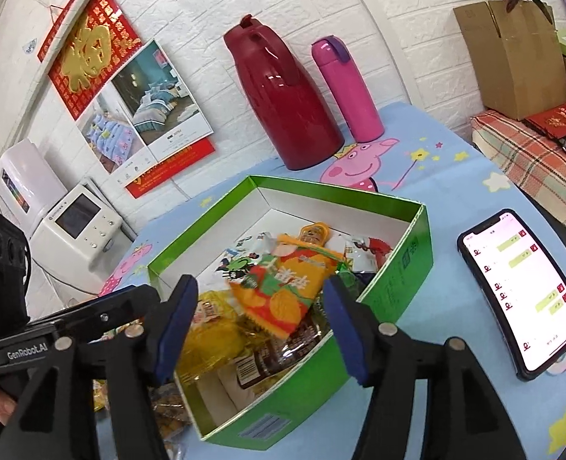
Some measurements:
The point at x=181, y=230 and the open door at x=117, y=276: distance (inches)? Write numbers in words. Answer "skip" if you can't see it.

skip

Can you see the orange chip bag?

yes

